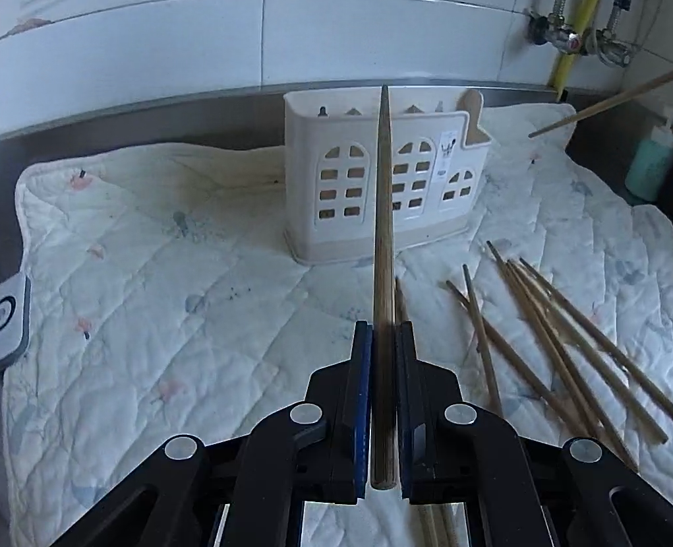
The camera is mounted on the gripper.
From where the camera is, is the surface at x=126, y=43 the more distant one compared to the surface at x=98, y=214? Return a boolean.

False

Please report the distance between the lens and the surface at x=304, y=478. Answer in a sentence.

The camera depth at the surface at x=304, y=478 is 66 mm.

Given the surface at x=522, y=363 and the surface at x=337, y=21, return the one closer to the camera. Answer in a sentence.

Between the surface at x=522, y=363 and the surface at x=337, y=21, the one that comes first in depth is the surface at x=522, y=363.

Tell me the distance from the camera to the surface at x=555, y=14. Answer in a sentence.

The distance between the lens and the surface at x=555, y=14 is 406 mm.

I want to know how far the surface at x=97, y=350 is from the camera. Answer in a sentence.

Seen from the camera, the surface at x=97, y=350 lies at a depth of 285 mm.

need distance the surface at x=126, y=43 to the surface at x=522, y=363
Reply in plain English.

Straight-line distance, the surface at x=126, y=43 to the surface at x=522, y=363: 474 mm.

